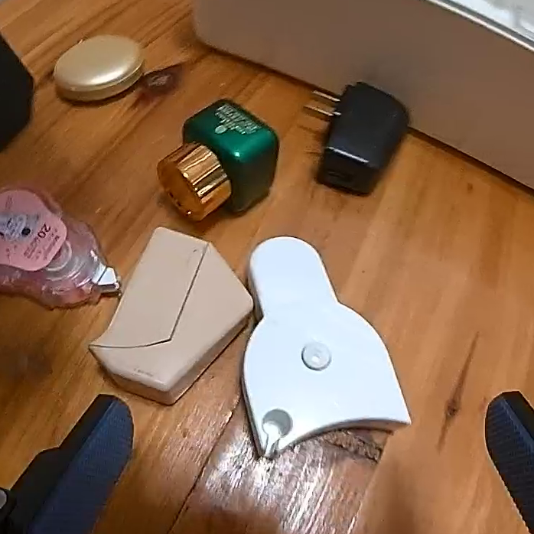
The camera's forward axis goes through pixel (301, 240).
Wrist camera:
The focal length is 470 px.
[request] What is the position of the black plug adapter in centimetres, measured from the camera along the axes x right, y up, z backward?
[reply] [2.7, 6.7, -21.4]
